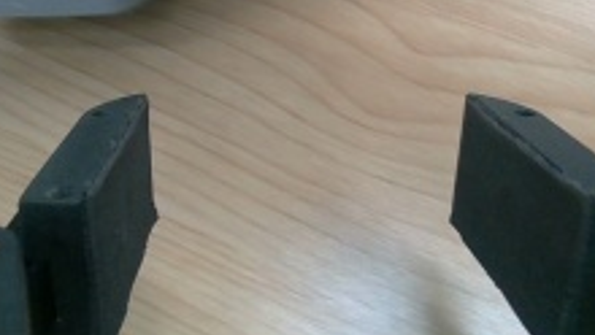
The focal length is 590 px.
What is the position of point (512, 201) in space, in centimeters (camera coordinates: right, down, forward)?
(3.0, 0.5, 8.6)

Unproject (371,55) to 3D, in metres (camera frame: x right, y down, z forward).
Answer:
(0.020, -0.031, 0.163)

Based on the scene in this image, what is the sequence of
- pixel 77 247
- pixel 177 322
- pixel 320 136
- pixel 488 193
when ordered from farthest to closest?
pixel 320 136 → pixel 177 322 → pixel 488 193 → pixel 77 247

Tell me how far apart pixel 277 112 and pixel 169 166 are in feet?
0.103

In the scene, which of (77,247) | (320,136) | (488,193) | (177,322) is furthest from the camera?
(320,136)

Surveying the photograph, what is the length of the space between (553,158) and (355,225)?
0.063 m

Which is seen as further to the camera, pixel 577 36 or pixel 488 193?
pixel 577 36

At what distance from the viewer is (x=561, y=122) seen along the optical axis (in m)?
0.150

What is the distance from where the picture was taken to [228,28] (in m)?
0.171

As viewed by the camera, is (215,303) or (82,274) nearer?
(82,274)

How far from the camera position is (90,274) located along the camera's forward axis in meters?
0.069

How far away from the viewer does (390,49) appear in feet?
0.537

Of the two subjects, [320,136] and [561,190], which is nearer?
[561,190]

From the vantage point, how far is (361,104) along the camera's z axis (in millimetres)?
155

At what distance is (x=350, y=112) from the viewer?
0.154 metres

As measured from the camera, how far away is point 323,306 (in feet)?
0.422

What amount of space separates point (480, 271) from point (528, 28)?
7.4cm

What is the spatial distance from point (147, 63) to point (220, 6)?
0.097 feet

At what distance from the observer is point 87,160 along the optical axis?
75 mm

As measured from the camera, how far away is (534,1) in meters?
0.170

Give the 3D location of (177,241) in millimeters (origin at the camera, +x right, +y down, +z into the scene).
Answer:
(-28, 17, 137)

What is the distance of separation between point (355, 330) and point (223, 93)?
0.070m
